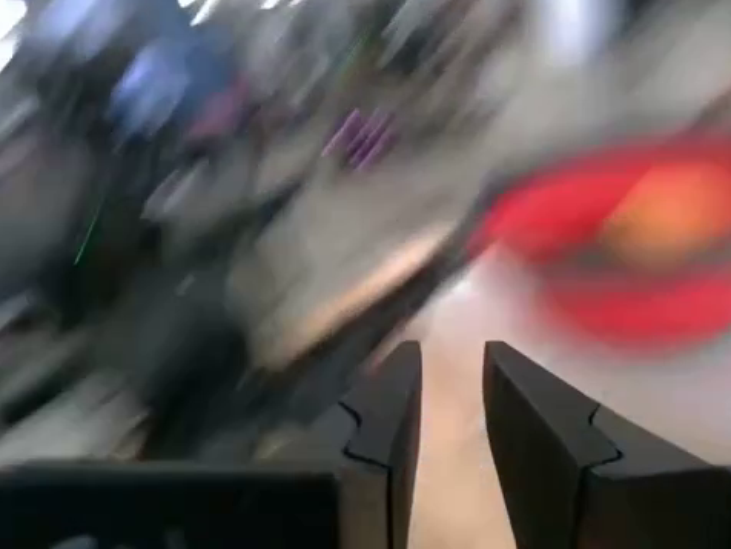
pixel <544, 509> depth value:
6.9 centimetres
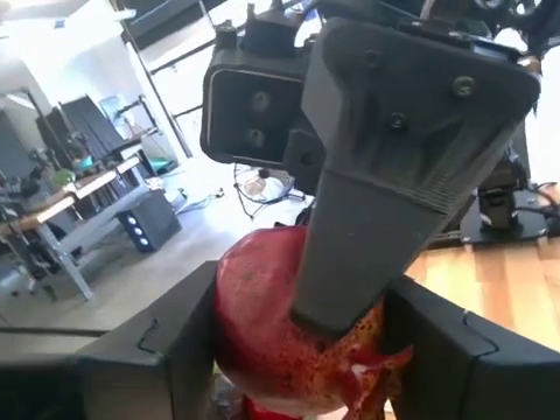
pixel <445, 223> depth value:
8.4 centimetres
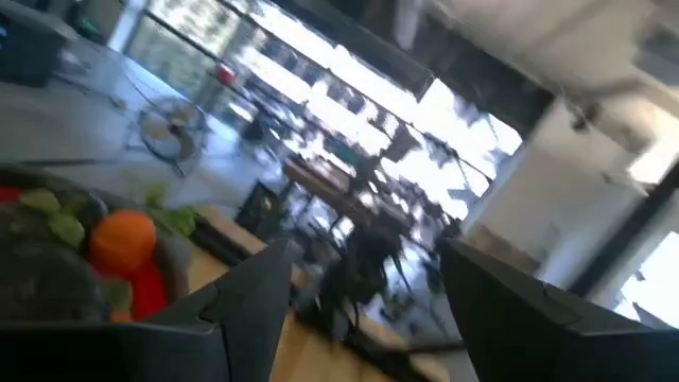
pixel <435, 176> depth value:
412.3 centimetres
